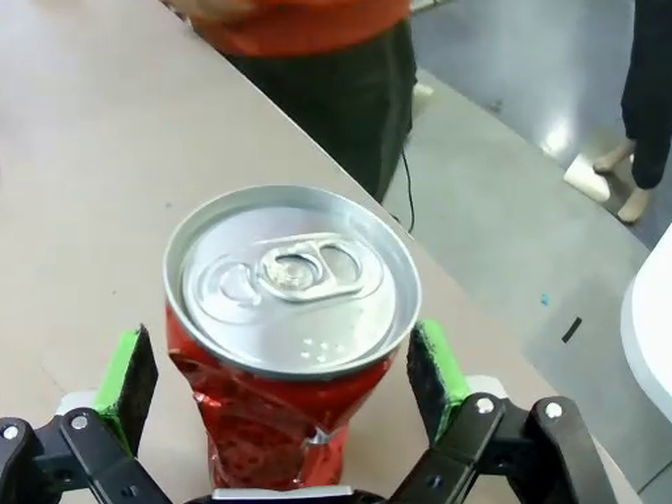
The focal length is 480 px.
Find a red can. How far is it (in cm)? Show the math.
Location: (295, 294)
Opposite edges: (169, 342), (408, 331)
Apparent size = √((408 - 169)² + (342 - 331)²) = 239 px
Actual size ≈ 4.8 cm
Depth = focal length × actual size / apparent size = 480 × 4.8 / 239 = 9.6 cm
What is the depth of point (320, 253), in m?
0.10
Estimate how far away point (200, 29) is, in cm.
42.2
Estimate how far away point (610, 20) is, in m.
1.90
